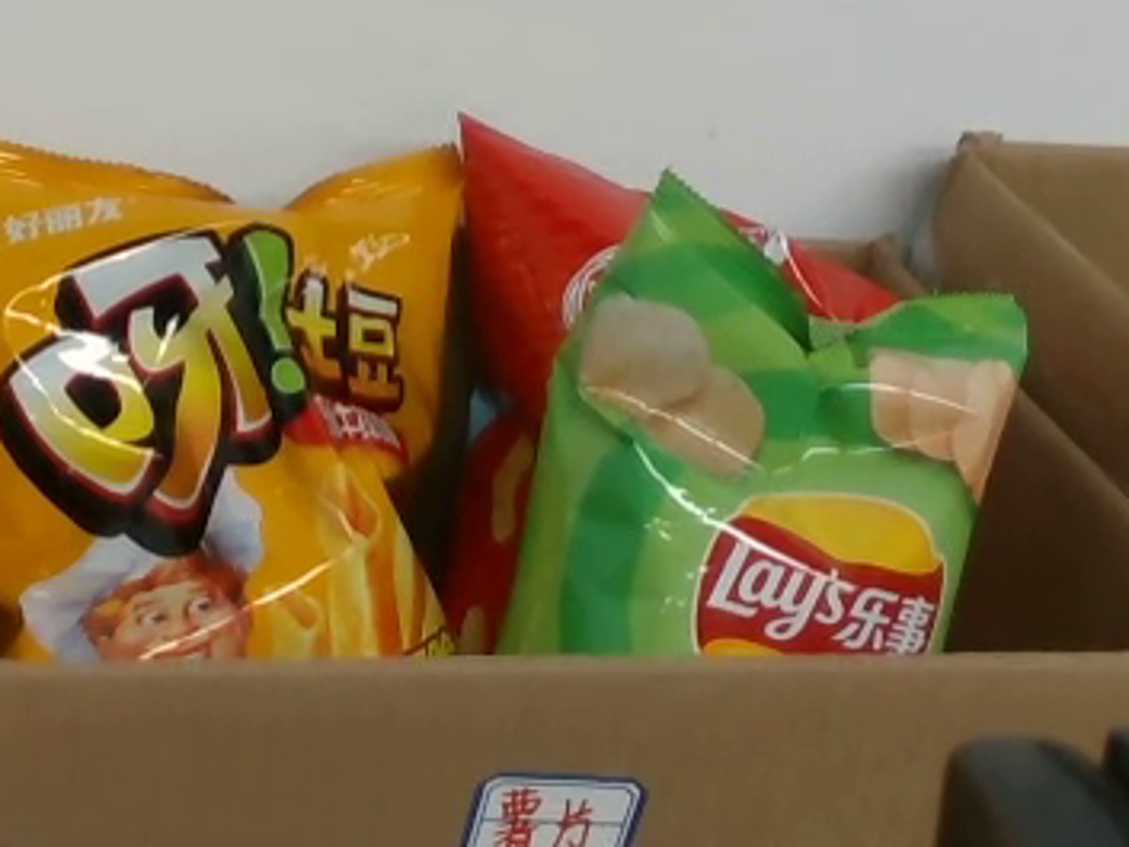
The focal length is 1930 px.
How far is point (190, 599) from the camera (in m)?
0.48
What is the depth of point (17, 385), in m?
0.51
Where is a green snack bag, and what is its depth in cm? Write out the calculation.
Location: (759, 474)
Opposite edges: (547, 403), (971, 526)
Size in pixels = √((971 − 547)² + (526 − 403)²) = 441 px
Real size ≈ 11.0 cm
Distance from the camera = focal length × real size / size in pixels = 1930 × 11.0 / 441 = 48.1 cm
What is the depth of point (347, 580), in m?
0.48
